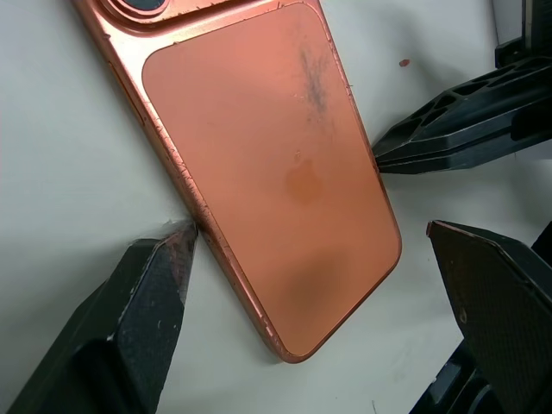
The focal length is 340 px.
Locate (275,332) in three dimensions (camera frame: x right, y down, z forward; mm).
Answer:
(0, 38, 106)

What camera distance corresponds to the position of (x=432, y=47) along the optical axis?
16.6cm

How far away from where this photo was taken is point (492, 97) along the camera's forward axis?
125 mm

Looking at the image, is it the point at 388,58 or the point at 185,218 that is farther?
the point at 388,58

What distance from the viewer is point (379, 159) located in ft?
0.460

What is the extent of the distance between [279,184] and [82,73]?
5.9 centimetres

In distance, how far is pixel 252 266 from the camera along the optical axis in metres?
0.100

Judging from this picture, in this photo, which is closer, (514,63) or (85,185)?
(85,185)

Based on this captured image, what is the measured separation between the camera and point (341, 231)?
0.398 feet

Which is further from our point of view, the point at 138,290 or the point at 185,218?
the point at 185,218

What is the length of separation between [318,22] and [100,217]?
90mm

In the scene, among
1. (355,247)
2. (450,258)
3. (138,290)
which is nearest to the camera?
(138,290)

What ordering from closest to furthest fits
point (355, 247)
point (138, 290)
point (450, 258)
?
1. point (138, 290)
2. point (450, 258)
3. point (355, 247)

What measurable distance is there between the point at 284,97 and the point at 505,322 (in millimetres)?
81

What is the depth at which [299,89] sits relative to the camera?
108 mm

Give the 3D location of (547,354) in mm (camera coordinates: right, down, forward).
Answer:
(47, 25, 59)

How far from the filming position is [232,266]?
9.7cm

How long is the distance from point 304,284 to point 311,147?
0.045 metres

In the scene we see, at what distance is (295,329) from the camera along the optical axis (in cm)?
11.0

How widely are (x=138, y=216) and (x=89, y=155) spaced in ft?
0.064

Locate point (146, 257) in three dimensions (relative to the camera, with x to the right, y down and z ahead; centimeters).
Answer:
(-2.7, 1.0, 7.0)

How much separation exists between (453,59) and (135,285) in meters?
0.190

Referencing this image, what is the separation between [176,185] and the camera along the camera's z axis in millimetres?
93
